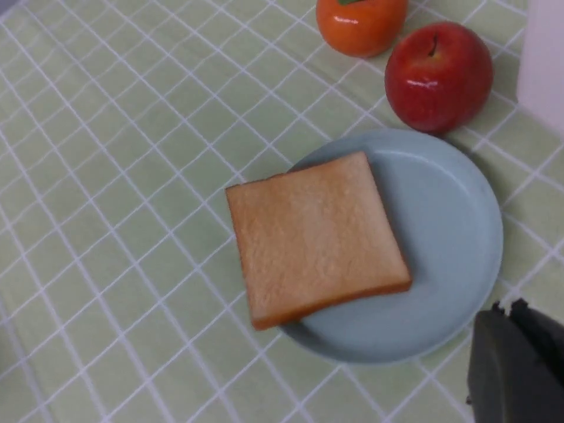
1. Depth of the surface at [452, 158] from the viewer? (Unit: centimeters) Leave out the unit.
41.9
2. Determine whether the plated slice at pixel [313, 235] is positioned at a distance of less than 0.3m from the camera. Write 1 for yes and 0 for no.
0
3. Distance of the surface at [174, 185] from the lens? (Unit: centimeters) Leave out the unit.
53.6
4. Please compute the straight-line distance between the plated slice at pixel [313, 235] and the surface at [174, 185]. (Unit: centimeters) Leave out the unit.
18.8
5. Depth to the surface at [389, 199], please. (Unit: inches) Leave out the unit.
17.0
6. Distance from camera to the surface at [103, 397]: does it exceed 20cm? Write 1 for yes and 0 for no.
1
